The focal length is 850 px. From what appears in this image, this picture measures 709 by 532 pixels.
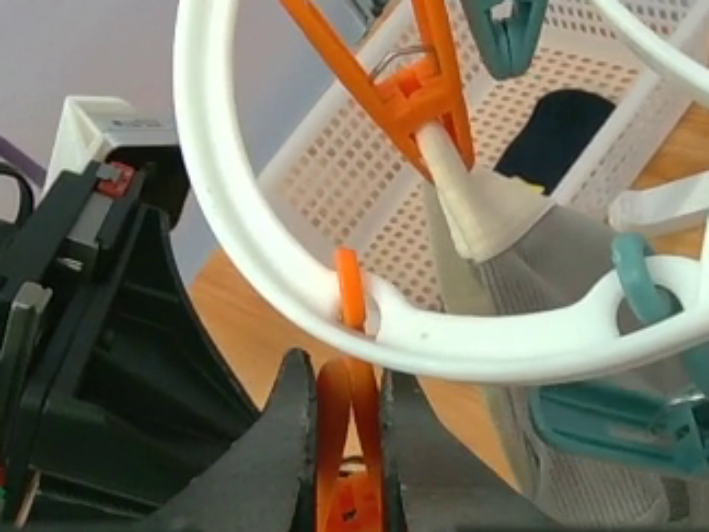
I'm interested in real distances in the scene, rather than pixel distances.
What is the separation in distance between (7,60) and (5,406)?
0.61m

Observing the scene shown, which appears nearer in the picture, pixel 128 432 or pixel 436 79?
pixel 436 79

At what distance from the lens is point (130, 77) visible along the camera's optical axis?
0.81 m

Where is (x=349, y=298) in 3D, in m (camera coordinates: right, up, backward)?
(-0.001, -0.005, -0.129)

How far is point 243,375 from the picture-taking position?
0.74 meters

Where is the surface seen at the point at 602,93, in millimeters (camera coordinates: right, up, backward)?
(200, 139, -679)

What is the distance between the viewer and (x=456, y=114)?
18.2 centimetres

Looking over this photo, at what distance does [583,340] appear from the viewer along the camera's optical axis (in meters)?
0.11

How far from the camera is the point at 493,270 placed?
19.6 cm

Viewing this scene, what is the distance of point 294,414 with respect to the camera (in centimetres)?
11.5

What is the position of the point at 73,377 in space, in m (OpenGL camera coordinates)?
(-0.067, -0.027, -0.202)

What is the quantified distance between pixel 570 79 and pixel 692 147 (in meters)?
0.14

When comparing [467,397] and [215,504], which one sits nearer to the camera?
[215,504]

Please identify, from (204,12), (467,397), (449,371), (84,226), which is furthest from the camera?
(467,397)

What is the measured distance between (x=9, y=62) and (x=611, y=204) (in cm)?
51.7

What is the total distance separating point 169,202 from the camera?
0.32 metres

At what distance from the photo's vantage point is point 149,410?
22.1 cm

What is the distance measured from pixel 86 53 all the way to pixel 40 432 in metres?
0.65

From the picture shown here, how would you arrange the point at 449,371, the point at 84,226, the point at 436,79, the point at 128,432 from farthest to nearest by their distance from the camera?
the point at 84,226 → the point at 128,432 → the point at 436,79 → the point at 449,371

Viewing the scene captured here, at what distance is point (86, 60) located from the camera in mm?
778

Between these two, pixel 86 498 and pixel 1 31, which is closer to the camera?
pixel 86 498

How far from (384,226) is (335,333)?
60.2 cm

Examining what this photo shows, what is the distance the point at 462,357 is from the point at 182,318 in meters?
0.14
